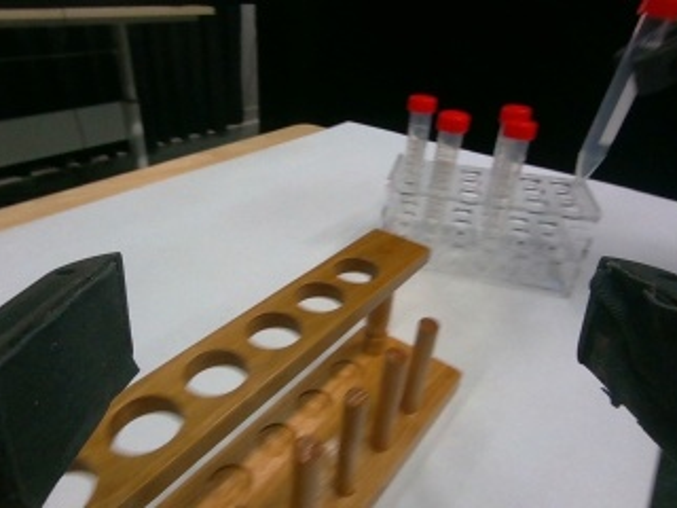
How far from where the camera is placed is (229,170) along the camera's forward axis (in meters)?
0.570

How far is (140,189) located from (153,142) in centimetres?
210.1

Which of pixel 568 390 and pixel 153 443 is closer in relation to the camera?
pixel 153 443

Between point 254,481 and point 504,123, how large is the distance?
10.99 inches

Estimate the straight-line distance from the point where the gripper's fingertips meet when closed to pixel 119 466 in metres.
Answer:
0.085

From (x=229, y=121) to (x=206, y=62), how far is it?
0.378 m

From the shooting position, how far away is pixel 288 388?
0.888 feet

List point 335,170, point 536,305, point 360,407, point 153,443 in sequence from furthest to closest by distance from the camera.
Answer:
point 335,170, point 536,305, point 153,443, point 360,407

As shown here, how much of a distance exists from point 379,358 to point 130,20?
1324 mm

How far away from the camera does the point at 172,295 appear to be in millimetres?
338

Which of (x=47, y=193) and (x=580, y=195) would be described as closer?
(x=580, y=195)

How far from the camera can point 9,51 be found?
165.6 centimetres

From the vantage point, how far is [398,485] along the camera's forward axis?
0.725 feet

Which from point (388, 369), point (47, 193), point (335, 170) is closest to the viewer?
point (388, 369)

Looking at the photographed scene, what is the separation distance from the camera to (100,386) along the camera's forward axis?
7.7 centimetres

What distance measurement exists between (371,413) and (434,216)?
7.00 inches

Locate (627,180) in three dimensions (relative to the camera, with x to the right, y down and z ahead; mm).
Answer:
(648, -164, 1068)

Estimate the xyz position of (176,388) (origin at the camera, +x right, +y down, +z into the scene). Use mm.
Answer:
(-55, 45, 152)

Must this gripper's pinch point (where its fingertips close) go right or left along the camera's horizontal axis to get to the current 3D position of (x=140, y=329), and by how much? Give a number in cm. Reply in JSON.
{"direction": "left", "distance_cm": 13.7}

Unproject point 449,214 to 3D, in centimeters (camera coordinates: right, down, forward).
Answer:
(8.5, -3.0, 36.1)

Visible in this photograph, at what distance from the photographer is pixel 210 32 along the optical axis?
8.025 ft

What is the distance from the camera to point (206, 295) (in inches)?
13.42

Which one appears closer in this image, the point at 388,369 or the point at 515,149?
the point at 388,369

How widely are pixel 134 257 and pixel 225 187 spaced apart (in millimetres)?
166

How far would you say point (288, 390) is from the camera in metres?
0.247

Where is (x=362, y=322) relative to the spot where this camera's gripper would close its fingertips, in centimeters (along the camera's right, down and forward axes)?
(1.4, 4.1, 21.0)

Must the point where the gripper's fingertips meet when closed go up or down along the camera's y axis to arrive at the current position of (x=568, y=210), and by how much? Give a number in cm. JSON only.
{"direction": "up", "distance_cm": 4.0}
